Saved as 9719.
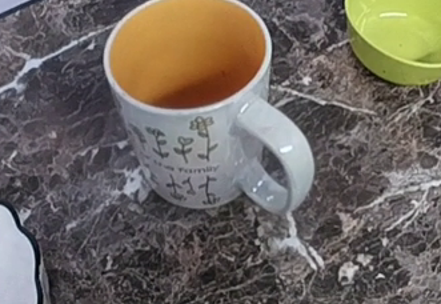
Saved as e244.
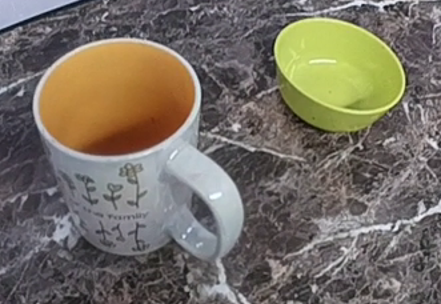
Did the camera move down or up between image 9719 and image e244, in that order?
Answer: up
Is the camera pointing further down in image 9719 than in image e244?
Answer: yes
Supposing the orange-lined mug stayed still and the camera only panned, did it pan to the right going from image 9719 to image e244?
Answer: yes
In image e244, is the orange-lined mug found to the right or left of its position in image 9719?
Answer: left
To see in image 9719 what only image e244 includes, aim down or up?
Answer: up
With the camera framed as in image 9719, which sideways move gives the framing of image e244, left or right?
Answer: right
